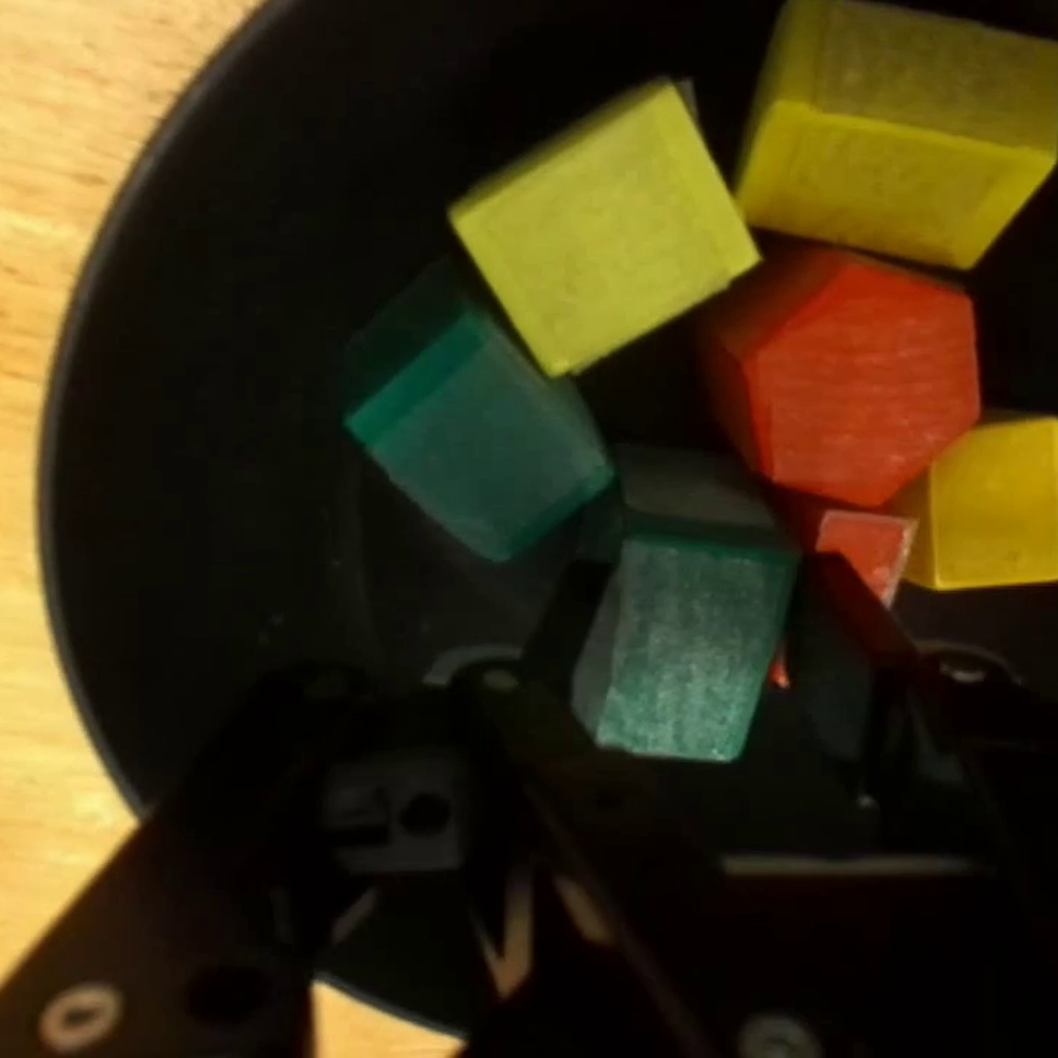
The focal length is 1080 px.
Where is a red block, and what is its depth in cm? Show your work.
Pixel: (838, 332)
Edge pixels: (703, 339), (978, 413)
Span in pixels = √((978 − 703)² + (413 − 339)²) = 285 px
Real span ≈ 4.2 cm
Distance from the camera = focal length × real span / span in pixels = 1080 × 4.2 / 285 = 15.9 cm
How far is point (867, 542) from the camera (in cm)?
16.5
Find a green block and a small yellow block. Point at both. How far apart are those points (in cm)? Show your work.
Green block: pixel (472, 428), depth ≈ 15.0 cm
Small yellow block: pixel (603, 232), depth ≈ 14.3 cm
Difference in the image plane ≈ 3.1 cm
Depth difference = 15.0 − 14.3 = 0.7 cm
Straight-line distance = √(difference in the image plane² + depth difference²) = √(3.1² + 0.7²) = 3.2 cm
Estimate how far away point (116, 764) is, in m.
0.135
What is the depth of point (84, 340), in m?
0.113
